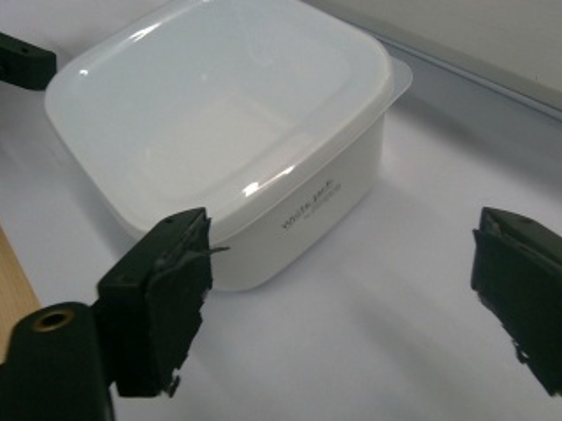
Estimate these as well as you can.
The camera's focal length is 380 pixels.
distance the surface at [44, 293] and the surface at [79, 141]
[A] 1.9 centimetres [B] 0.9 centimetres [C] 4.1 centimetres [D] 8.6 centimetres
=> D
Need the closer of the surface at [306, 27] and the surface at [144, 351] to the camera.
[A] the surface at [144, 351] [B] the surface at [306, 27]
=> A
How big is the depth gap between the surface at [44, 293] and the surface at [229, 385]?
[A] 13.3 centimetres [B] 2.2 centimetres [C] 7.3 centimetres [D] 4.0 centimetres
=> D
distance from camera to the surface at [144, 46]?
[A] 28.0 centimetres [B] 17.1 centimetres
=> B
From the camera, how far is the surface at [374, 174]?
[A] 17.8 centimetres [B] 8.2 centimetres
=> A
Estimate depth: the surface at [79, 141].
[A] 15.2 centimetres [B] 9.3 centimetres
=> A
